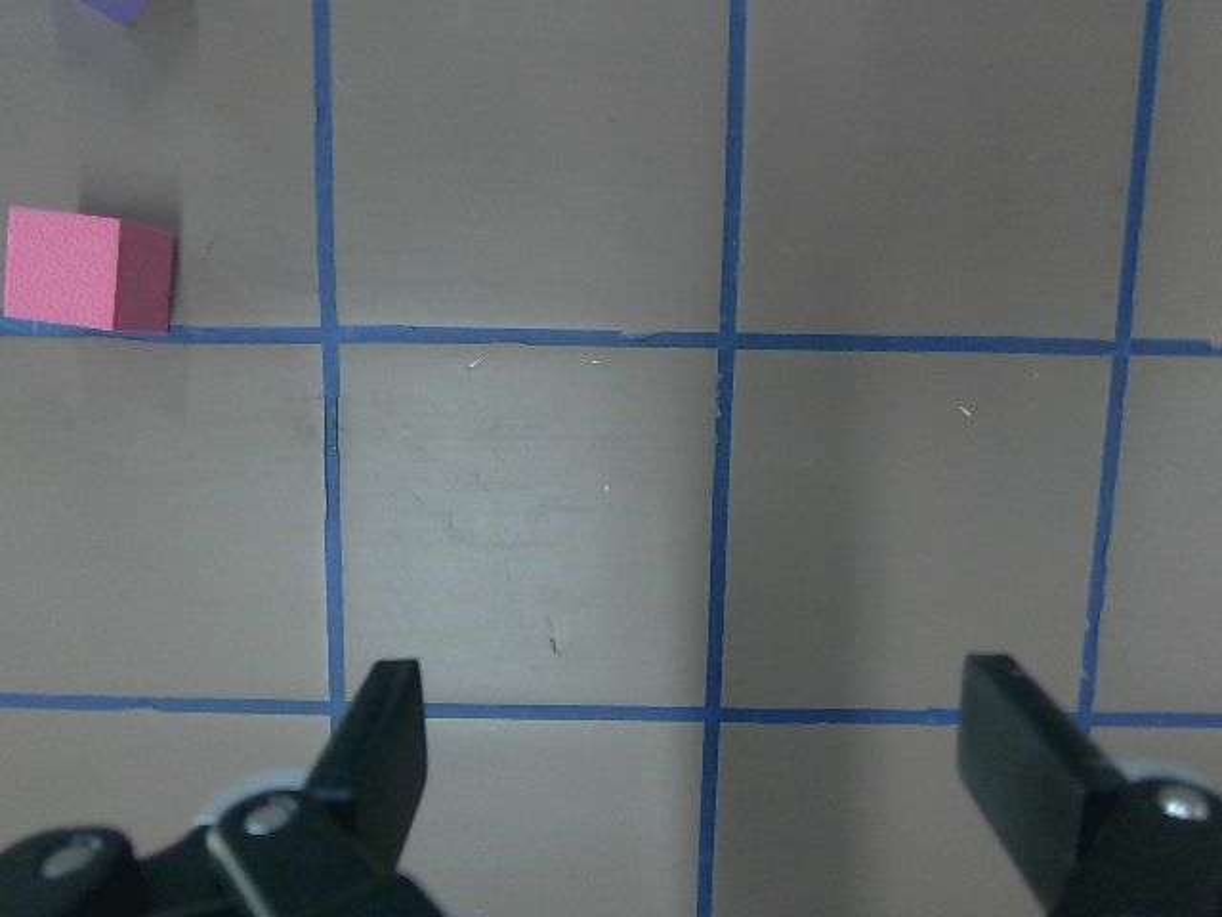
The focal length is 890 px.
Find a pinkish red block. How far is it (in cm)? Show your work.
Pixel: (88, 268)
Edges: (82, 326), (95, 216)
Size in the image = √((95 − 82)² + (326 − 216)²) = 111 px
True size ≈ 5.9 cm
Distance from the camera = focal length × true size ÷ size in the image = 890 × 5.9 ÷ 111 = 47.3 cm
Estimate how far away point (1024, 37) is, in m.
0.52
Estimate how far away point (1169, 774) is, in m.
0.58
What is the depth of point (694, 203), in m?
0.53
